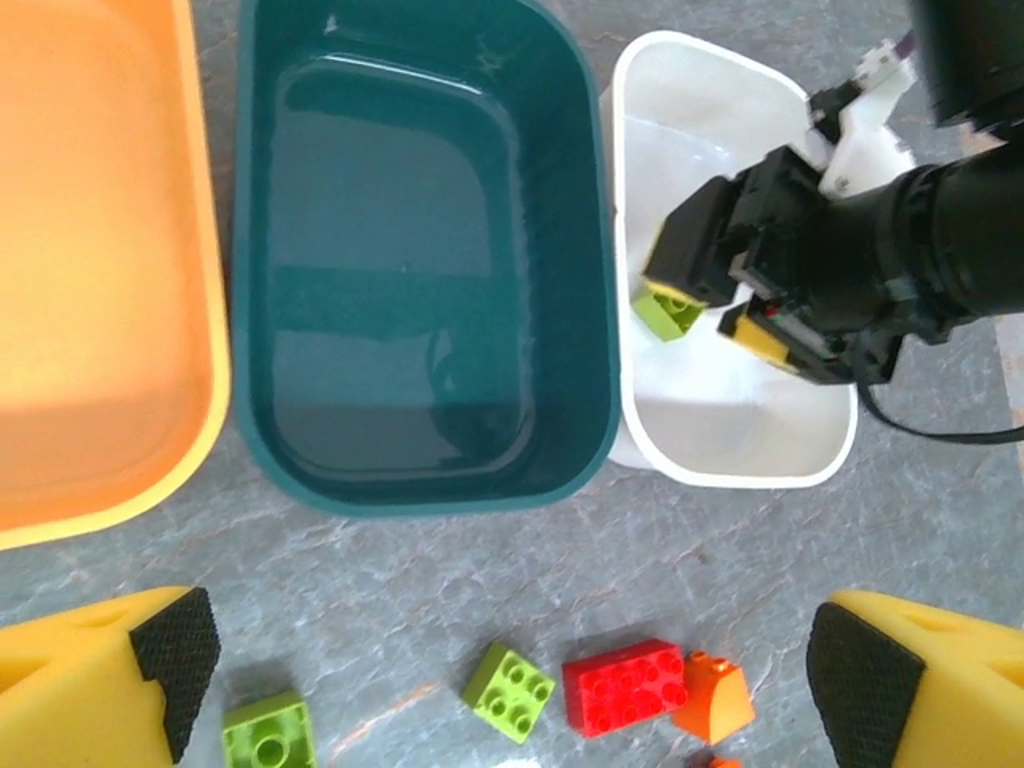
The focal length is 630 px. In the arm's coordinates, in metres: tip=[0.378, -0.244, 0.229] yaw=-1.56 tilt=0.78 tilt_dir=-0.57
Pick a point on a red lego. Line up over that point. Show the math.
Red lego: at (620, 688)
Going straight down, the gripper lands at: (295, 540)
Offset right in the picture ≈ 0.156 m
Offset up in the picture ≈ -0.078 m
Picture right, in the arm's axes = (cos(yaw), sin(yaw)) = (cos(-1.56), sin(-1.56)) = (0.011, -1.000)
Picture up, in the arm's axes = (-sin(yaw), cos(yaw)) = (1.000, 0.011)
Move = offset right × picture right + offset up × picture up = 0.156 × (0.011, -1.000) + (-0.078) × (1.000, 0.011) = (-0.076, -0.157) m
Goal = tip + move = (0.378, -0.244) + (-0.076, -0.157) = (0.302, -0.401) m
Length of the move = √((-0.076)² + (-0.157)²) = 0.174 m
Lined up before the move (within 0.02 m)? 0.174 ≥ 0.02, so no
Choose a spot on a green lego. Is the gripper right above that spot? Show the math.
Green lego: at (506, 692)
Going straight down, the gripper lands at: (295, 540)
Offset right in the picture ≈ 0.095 m
Offset up in the picture ≈ -0.072 m
Picture right, in the arm's axes = (cos(yaw), sin(yaw)) = (cos(-1.56), sin(-1.56)) = (0.011, -1.000)
Picture up, in the arm's axes = (-sin(yaw), cos(yaw)) = (1.000, 0.011)
Move = offset right × picture right + offset up × picture up = 0.095 × (0.011, -1.000) + (-0.072) × (1.000, 0.011) = (-0.071, -0.096) m
Goal = tip + move = (0.378, -0.244) + (-0.071, -0.096) = (0.307, -0.340) m
Length of the move = √((-0.071)² + (-0.096)²) = 0.119 m
Lined up (within 0.02 m)? 0.119 ≥ 0.02, so no
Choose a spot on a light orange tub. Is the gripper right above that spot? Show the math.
Light orange tub: at (112, 292)
Going straight down, the gripper lands at: (295, 540)
Offset right in the picture ≈ -0.079 m
Offset up in the picture ≈ 0.106 m
Picture right, in the arm's axes = (cos(yaw), sin(yaw)) = (cos(-1.56), sin(-1.56)) = (0.011, -1.000)
Picture up, in the arm's axes = (-sin(yaw), cos(yaw)) = (1.000, 0.011)
Move = offset right × picture right + offset up × picture up = -0.079 × (0.011, -1.000) + 0.106 × (1.000, 0.011) = (0.105, 0.080) m
Goal = tip + move = (0.378, -0.244) + (0.105, 0.080) = (0.483, -0.164) m
Length of the move = √(0.105² + 0.080²) = 0.132 m
Lined up (within 0.02 m)? 0.132 ≥ 0.02, so no
